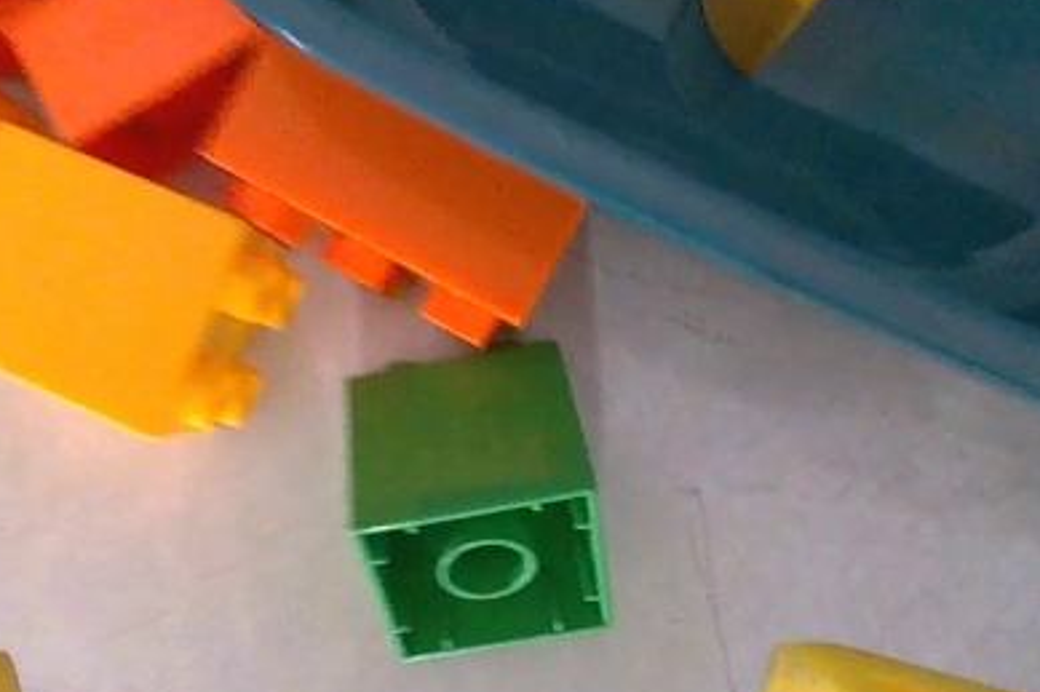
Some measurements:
Q: If you widened the canvas to add room next to the stray orange brick at <316, 150> on the side away from the green brick at <477, 530>, which edge would you extend, right or left?
Options: left | right
A: left
Q: Approaching the green brick at <477, 530> to sweep it over to the stray orange brick at <316, 150>: come at it from the right or left, in camera terms?
Options: left | right
A: right
